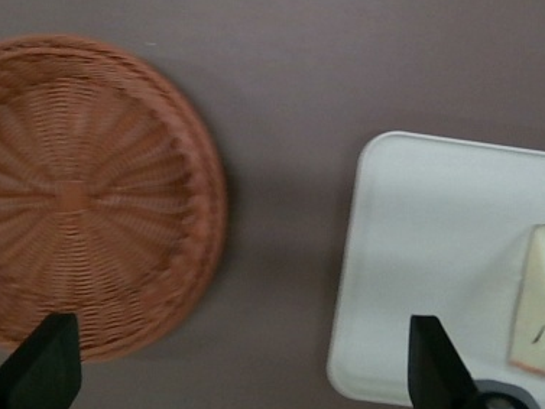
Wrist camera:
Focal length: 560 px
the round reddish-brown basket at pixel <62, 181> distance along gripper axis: 36 cm
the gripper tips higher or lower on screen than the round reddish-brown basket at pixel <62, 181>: Lower
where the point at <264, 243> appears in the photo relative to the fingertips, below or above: Above
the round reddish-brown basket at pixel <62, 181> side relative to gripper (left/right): Left
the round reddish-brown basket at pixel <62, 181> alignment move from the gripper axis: 20 cm to the left / 5 cm down
